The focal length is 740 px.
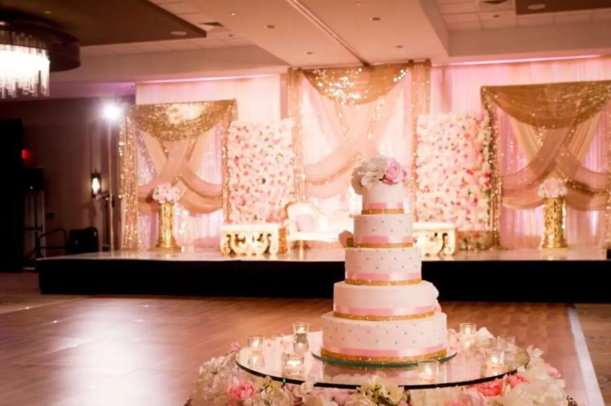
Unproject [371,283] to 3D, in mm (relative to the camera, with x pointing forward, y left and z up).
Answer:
(2456, -221, -268)

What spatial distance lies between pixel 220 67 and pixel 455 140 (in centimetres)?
403

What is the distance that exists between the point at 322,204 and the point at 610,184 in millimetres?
4669

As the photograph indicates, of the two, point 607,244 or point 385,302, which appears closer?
point 385,302

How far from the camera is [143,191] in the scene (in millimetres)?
13920

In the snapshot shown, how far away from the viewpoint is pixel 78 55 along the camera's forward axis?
10964 millimetres

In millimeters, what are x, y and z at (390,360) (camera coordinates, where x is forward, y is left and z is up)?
(2386, -277, -513)

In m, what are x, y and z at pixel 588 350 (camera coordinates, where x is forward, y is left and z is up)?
(6.06, -2.38, -1.24)

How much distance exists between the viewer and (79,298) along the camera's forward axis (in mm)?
10429

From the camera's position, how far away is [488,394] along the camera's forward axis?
84.7 inches

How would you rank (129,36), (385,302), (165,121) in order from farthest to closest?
(165,121)
(129,36)
(385,302)

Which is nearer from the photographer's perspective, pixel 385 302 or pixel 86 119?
pixel 385 302

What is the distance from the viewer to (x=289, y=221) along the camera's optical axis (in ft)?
38.6

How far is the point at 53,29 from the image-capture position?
10.1 m

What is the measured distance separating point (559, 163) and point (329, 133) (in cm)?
378

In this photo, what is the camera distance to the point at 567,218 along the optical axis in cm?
1167

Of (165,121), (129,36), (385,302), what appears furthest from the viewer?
(165,121)

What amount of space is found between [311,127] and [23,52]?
15.4ft

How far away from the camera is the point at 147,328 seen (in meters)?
7.64

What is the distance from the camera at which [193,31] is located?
35.6ft

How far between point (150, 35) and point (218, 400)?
9.51 m

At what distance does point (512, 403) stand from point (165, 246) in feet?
38.5
